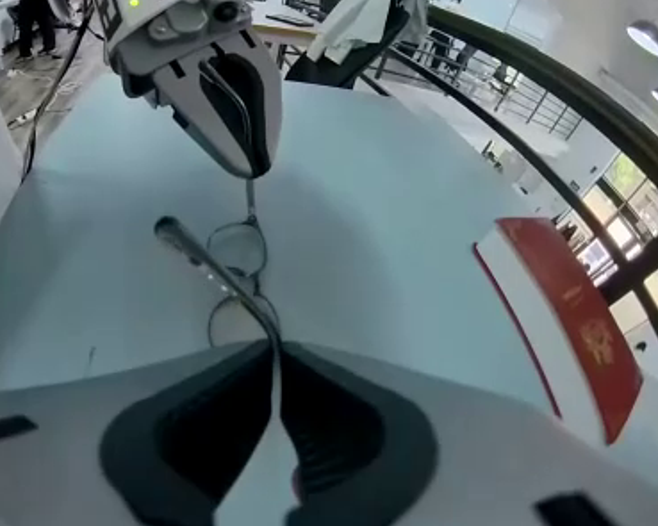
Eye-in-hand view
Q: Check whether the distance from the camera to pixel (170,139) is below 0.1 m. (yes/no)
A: no
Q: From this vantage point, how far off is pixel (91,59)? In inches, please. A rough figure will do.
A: roughly 71 in
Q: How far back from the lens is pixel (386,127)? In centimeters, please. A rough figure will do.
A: roughly 49 cm
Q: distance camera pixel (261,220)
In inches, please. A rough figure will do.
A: roughly 10 in
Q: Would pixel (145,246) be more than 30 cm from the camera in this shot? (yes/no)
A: no
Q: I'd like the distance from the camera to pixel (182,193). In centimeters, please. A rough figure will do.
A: roughly 25 cm
